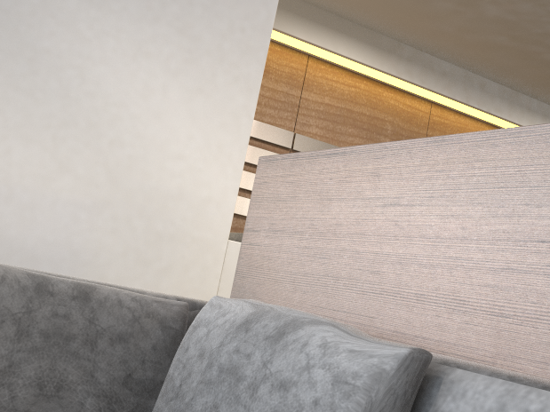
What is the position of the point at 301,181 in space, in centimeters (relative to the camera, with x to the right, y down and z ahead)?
(6, -6, 183)

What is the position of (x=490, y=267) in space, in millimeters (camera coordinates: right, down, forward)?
(346, 98, 1262)

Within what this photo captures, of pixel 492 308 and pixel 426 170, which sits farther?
pixel 426 170

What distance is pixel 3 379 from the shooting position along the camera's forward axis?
1409mm

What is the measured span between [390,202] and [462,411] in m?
0.57

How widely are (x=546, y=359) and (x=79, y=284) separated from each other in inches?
34.5

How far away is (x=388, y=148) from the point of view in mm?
1567

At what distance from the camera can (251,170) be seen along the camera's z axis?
4.09 meters

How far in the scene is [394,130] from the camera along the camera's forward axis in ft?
14.9

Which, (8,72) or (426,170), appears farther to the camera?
(8,72)

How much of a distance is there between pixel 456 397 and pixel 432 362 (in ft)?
0.30

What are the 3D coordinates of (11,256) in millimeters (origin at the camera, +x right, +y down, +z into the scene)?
(-737, 137, 2258)

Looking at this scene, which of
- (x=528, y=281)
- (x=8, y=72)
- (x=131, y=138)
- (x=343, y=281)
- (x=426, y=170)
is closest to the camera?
(x=528, y=281)

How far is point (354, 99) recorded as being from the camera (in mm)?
4415

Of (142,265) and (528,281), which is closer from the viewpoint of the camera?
(528,281)

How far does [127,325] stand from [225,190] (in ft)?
3.50

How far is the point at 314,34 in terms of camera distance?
406 centimetres

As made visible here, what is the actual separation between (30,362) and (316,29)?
296 centimetres

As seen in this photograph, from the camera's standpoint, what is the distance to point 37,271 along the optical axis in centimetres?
163

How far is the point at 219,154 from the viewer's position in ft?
8.44

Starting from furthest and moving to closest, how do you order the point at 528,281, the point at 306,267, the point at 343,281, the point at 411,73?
the point at 411,73 > the point at 306,267 > the point at 343,281 > the point at 528,281

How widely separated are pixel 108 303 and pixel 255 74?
1277mm

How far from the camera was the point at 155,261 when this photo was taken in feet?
8.09
